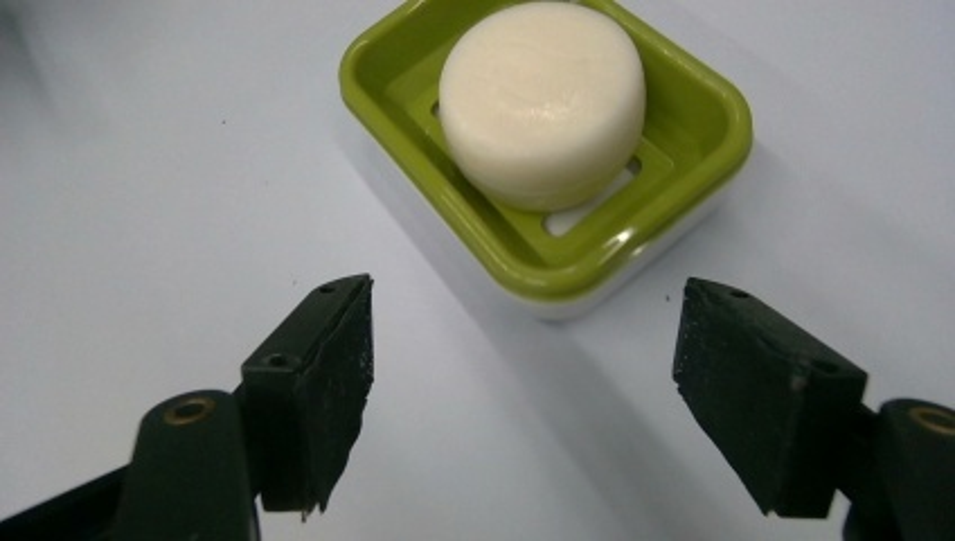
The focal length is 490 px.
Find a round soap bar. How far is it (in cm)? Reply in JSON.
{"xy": [543, 95], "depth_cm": 14.3}
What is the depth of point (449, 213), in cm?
15.1
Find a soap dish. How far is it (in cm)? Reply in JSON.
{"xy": [685, 111], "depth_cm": 16.0}
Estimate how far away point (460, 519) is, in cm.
15.2
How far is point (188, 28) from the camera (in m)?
0.27
